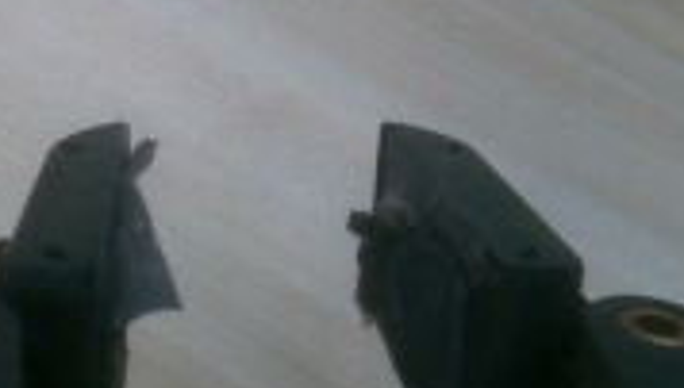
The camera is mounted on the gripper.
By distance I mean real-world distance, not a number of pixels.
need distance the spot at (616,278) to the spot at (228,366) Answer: A straight line from the spot at (616,278) to the spot at (228,366) would be 66 millimetres long.
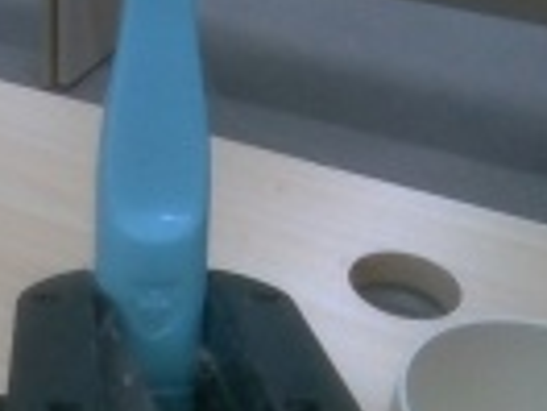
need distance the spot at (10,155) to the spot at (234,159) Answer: A straight line from the spot at (10,155) to the spot at (234,159) would be 119 millimetres long.
